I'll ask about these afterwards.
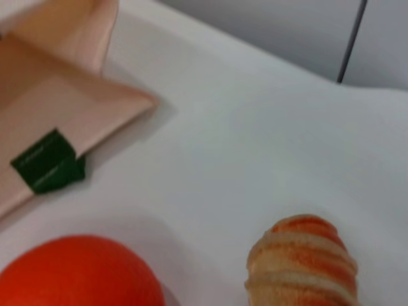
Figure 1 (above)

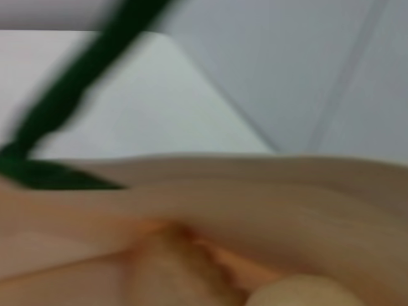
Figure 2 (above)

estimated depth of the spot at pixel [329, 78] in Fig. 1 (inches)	12
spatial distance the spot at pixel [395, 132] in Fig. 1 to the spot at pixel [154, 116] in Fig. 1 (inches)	7
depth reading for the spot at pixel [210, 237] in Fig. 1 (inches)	9
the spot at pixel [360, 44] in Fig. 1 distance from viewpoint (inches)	11
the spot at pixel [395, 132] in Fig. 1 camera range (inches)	10
